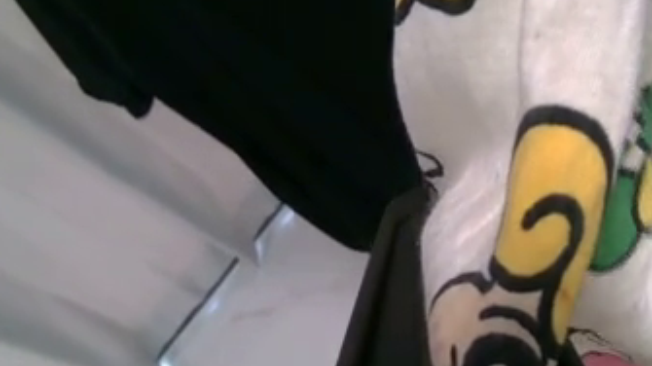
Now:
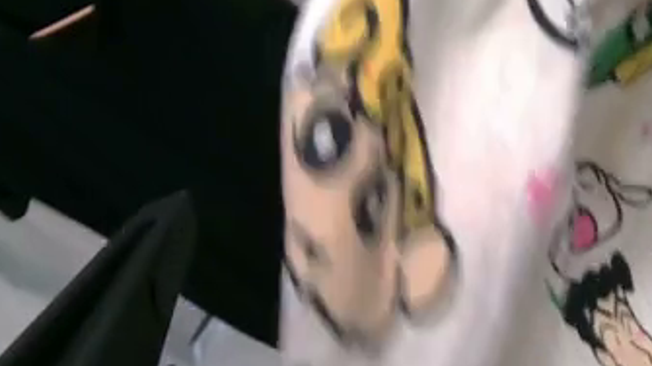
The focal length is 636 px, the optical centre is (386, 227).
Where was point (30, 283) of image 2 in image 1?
[114, 173]
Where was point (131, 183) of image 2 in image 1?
[255, 99]
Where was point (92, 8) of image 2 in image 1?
out of view
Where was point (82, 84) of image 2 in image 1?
[226, 8]
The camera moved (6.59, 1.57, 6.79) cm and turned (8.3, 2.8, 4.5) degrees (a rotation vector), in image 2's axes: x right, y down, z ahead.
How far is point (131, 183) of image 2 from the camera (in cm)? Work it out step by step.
In image 1: (255, 99)
Lens distortion: small
With the camera's turn undone = (255, 99) rotated by (-8.3, -2.8, -4.5) degrees = (219, 204)
Disparity in x = 219 - 131 = 88 px
Pixels from centre = 219 - 386 = -167 px
Depth = (focal length * move right - pixels from centre * move ahead) / disparity = (636 * 6.59 - (-167) * 6.79) / 88 = (4191.24 - (-1133.93)) / 88 = 5325.17 / 88 = 60.5 cm
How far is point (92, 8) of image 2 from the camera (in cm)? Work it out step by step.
In image 1: out of view, so can't triangulate
Depth: about 47.4 cm
